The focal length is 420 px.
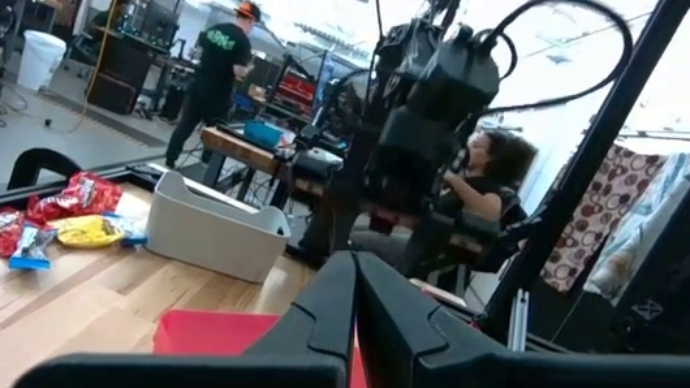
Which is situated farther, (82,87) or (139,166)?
(82,87)

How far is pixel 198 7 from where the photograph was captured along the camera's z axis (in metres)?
4.85

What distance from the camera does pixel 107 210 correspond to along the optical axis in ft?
1.91

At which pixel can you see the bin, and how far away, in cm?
(210,233), 55.0 cm

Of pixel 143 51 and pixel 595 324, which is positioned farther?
pixel 143 51

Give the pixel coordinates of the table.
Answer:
[241, 152]

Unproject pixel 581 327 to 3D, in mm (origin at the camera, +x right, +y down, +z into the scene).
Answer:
(1446, 821, 2650)

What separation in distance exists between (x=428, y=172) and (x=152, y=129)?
5388mm

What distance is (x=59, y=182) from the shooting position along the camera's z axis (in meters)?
0.58

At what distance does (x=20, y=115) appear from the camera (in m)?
3.53

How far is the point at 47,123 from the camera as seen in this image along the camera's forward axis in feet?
12.11

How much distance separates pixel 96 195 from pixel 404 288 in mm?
620

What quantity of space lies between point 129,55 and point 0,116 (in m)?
1.90

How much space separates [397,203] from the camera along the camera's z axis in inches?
14.47

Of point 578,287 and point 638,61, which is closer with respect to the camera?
point 638,61

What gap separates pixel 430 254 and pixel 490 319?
50.3 cm

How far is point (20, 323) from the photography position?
331mm

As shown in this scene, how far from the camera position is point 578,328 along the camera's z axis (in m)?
2.66

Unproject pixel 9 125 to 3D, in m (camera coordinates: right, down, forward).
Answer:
(-2.684, -0.548, 3.194)
